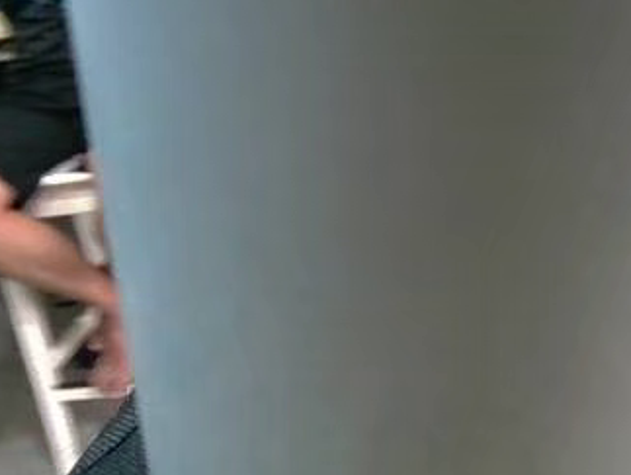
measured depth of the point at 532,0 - 37 mm
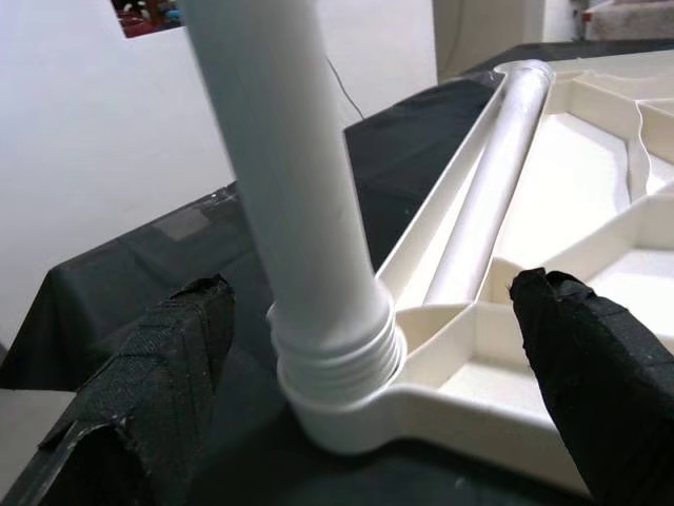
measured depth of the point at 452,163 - 362 mm
